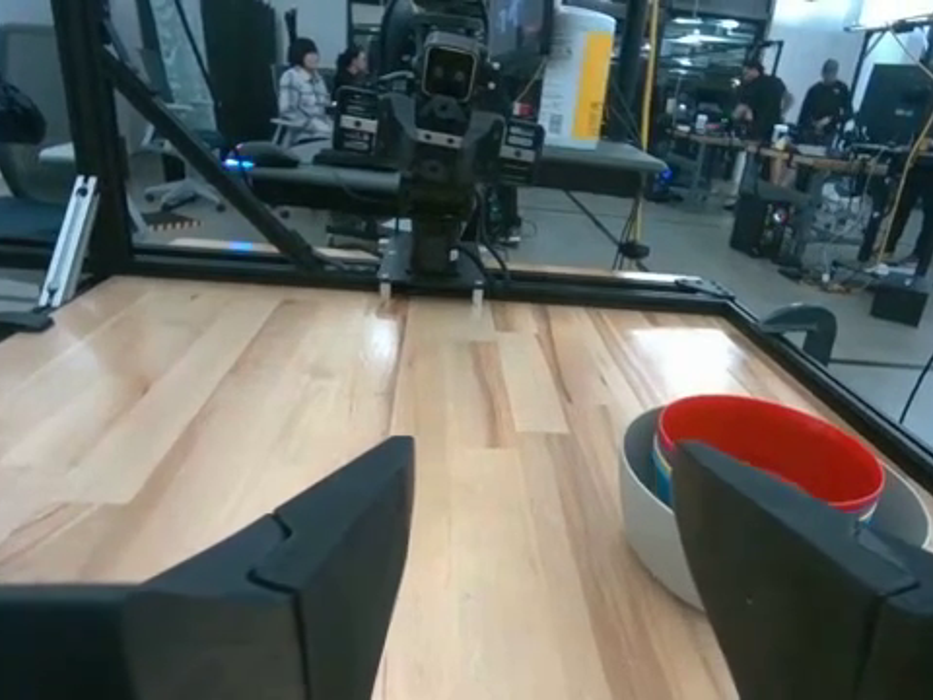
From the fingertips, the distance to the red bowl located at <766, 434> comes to 13 inches.
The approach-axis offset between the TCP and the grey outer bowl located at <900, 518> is 7 inches.
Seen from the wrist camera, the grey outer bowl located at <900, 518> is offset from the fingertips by 8 inches to the right.
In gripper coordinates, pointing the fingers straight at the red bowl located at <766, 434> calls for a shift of 6 inches to the right and 5 inches down.
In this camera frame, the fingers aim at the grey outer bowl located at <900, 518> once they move down.
